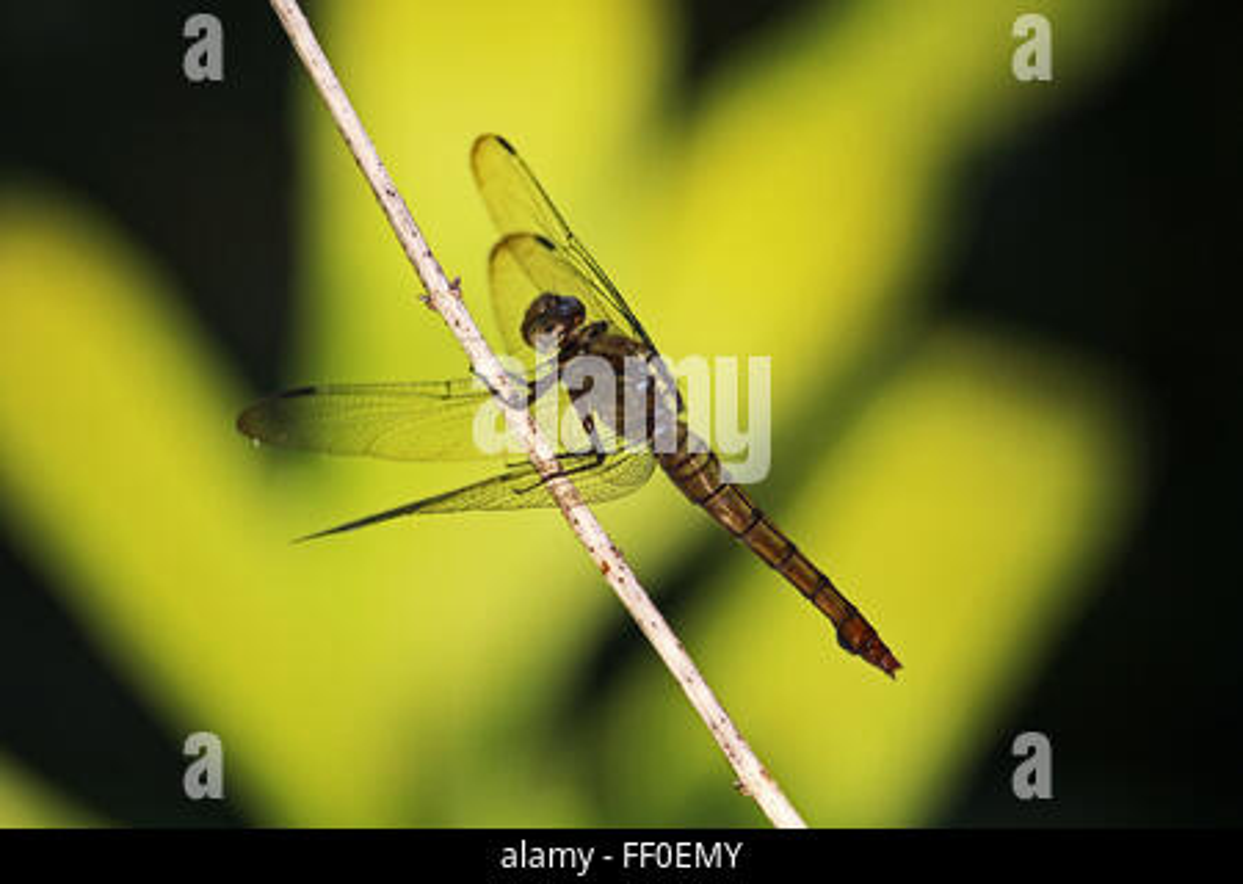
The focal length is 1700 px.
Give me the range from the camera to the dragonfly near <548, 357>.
Its depth is about 133 millimetres.
